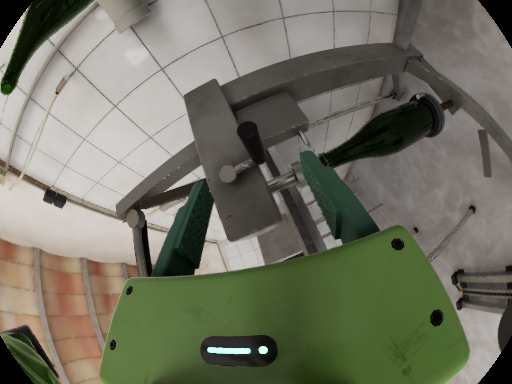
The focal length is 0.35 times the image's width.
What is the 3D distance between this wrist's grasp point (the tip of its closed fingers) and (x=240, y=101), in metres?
0.218

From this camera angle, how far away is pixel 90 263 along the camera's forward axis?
1.378m

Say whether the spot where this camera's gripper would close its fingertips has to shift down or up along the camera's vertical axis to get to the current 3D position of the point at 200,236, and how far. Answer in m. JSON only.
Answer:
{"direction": "down", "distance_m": 0.043}

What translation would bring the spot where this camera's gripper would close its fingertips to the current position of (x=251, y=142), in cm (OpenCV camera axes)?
(-0.3, -3.3, 1.9)

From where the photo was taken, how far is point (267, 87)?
29.0 cm

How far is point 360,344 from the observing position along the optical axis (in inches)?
0.87

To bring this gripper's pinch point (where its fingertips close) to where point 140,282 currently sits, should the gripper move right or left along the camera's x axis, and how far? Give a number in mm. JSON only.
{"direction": "left", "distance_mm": 43}

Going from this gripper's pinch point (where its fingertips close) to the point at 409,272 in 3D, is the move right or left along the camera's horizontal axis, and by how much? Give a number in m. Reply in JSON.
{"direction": "right", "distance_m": 0.041}

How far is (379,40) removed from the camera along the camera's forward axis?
0.461 m

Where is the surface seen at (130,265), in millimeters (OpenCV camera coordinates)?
(-1920, 1124, 2066)

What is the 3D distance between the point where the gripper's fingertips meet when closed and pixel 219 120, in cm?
17.4

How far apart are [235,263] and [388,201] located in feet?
6.627

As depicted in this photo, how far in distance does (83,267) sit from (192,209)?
94.57 inches

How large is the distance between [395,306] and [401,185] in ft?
4.662

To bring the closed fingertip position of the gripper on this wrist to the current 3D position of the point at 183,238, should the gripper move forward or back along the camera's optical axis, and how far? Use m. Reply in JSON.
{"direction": "back", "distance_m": 0.056}

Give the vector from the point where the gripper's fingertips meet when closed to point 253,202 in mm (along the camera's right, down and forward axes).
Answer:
(-1, 28, 85)

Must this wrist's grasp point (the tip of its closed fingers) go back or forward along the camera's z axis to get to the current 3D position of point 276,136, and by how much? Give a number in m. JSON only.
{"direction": "forward", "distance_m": 0.146}

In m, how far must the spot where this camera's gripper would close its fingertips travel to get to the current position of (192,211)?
0.060

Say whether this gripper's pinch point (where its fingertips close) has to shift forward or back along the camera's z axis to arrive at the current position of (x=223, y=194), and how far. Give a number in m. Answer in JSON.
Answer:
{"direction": "forward", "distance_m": 0.096}

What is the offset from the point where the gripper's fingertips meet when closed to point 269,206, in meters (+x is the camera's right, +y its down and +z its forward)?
(0.019, 0.033, 0.080)
